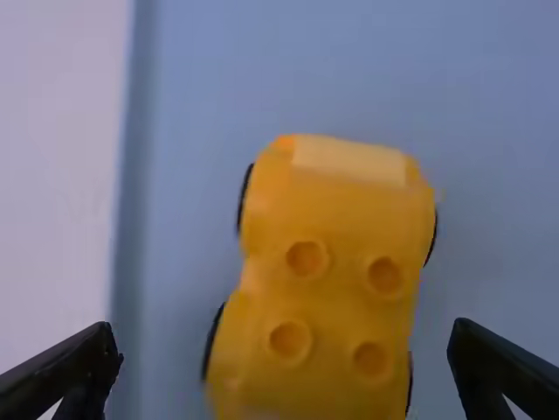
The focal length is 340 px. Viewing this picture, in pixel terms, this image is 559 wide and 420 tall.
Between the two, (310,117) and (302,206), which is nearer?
(302,206)

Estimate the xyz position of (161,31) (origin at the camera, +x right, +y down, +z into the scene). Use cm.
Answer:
(-5.1, -7.9, 14.6)

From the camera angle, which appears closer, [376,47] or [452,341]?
[452,341]

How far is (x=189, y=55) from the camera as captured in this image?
145 millimetres

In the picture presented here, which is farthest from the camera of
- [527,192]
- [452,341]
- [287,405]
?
[527,192]

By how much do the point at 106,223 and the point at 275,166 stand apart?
0.09 meters

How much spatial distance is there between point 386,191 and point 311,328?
3.5 centimetres

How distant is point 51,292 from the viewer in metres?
0.14

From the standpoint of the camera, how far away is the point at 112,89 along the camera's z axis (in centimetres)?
14.8

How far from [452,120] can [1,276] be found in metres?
0.19

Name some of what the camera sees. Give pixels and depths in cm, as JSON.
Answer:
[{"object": "yellow taxi", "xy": [336, 219], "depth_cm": 7.4}]

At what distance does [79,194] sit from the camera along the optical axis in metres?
0.14

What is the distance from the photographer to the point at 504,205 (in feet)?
0.43

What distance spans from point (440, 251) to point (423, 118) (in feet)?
0.18

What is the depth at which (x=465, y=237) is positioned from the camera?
0.13 m

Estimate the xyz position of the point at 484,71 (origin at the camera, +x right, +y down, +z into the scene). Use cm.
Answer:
(8.4, -5.9, 14.0)

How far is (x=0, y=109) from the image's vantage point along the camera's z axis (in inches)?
5.83

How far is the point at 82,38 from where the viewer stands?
0.499ft
